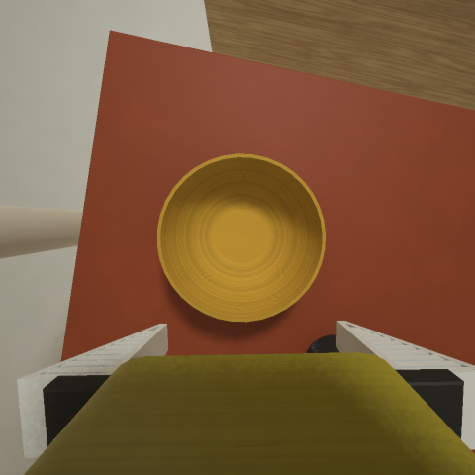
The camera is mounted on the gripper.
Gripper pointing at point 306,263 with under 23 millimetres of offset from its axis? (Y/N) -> N
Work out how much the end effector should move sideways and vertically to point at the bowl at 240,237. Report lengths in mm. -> left 11, up 27
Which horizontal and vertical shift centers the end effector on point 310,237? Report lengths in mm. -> right 57, up 30
